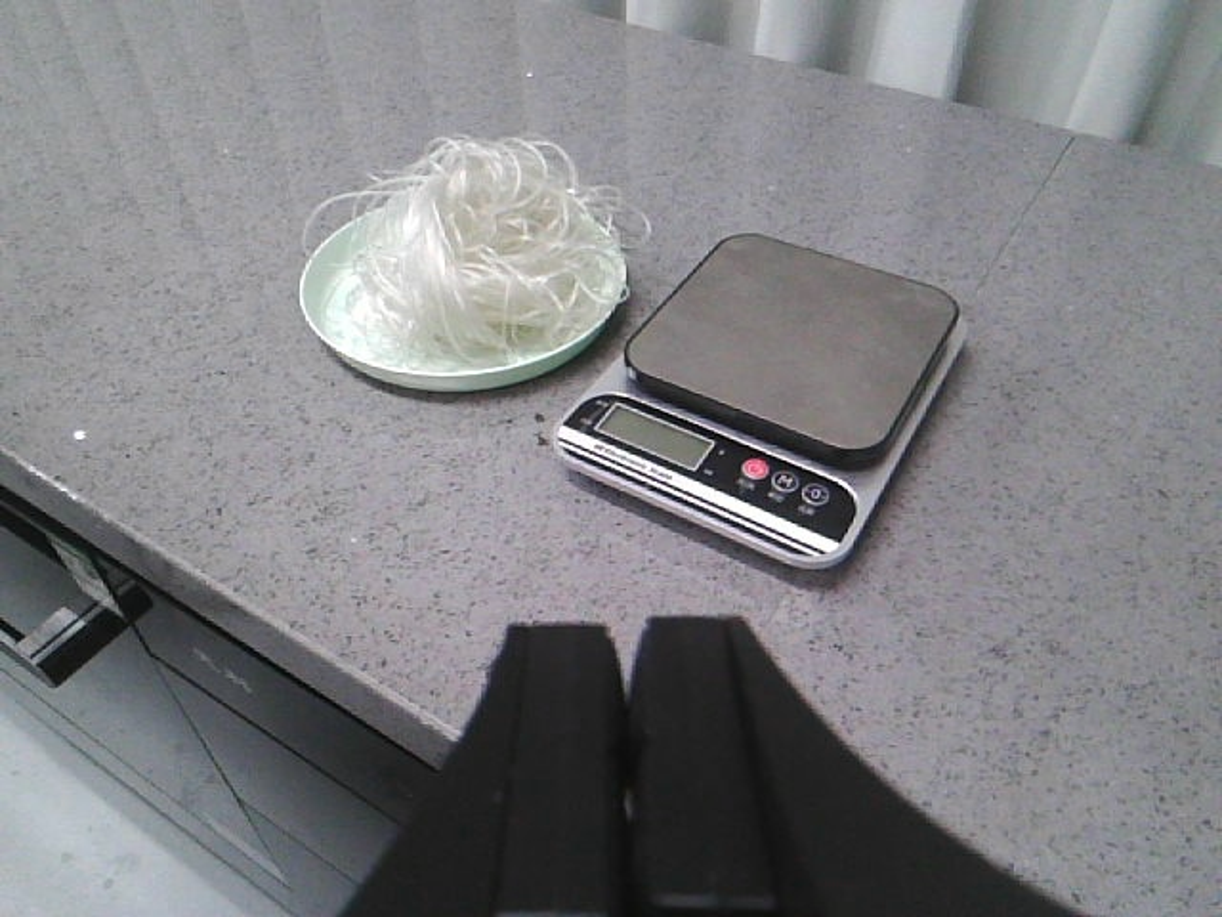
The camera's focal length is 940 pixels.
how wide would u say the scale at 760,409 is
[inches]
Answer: I'd put it at 5.5 inches.
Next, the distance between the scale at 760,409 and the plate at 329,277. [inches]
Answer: Around 10.7 inches.
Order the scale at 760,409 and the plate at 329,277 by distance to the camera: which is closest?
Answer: The scale is closer.
